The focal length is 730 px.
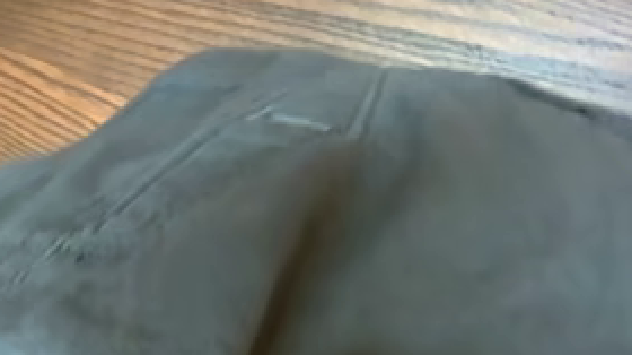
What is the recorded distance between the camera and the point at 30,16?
0.42 meters

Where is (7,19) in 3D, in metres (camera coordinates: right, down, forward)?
(-0.189, -0.097, 0.425)

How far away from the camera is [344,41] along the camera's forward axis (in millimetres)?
395

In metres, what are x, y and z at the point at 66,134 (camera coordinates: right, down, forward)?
(-0.149, -0.026, 0.420)

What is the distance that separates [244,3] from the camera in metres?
0.40

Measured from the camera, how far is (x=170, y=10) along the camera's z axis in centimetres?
41.0

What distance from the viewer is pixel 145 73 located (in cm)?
41.1

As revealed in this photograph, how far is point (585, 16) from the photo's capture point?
0.38m

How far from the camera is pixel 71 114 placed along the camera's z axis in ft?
1.38

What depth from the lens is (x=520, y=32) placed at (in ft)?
1.25

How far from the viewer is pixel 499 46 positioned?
383mm
